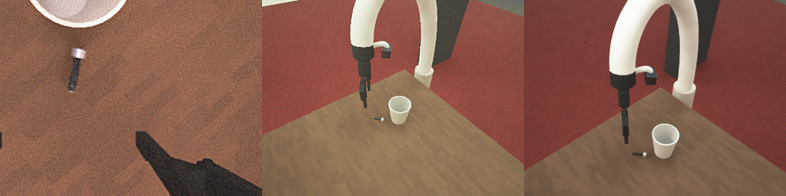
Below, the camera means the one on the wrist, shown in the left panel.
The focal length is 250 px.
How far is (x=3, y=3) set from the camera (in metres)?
0.214

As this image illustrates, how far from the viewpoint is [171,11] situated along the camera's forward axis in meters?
0.283

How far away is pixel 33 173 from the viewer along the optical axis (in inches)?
10.27

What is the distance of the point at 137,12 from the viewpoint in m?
0.268

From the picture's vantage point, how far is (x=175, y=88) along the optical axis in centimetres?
30.4

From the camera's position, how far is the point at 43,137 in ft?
0.843

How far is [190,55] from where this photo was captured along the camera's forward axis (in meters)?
0.302

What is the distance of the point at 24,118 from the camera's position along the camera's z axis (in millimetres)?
245

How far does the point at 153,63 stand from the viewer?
0.288 metres
